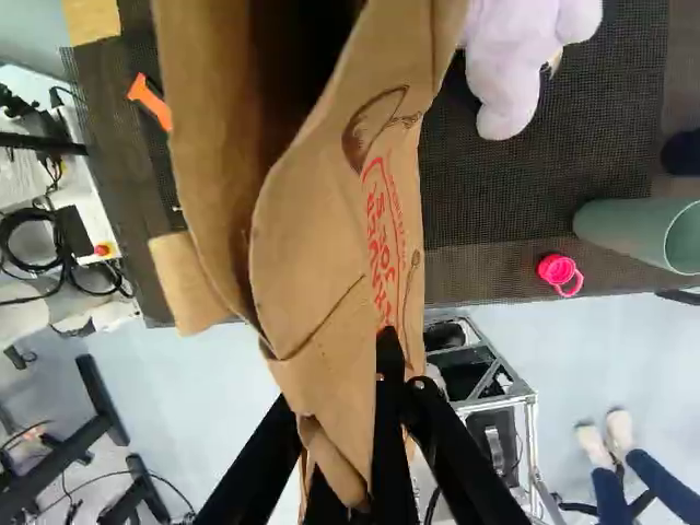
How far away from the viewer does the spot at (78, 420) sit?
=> 147.6 cm
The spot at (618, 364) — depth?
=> 123.2 cm
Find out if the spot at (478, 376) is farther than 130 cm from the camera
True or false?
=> false
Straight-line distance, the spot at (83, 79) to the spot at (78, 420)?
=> 198.4 cm
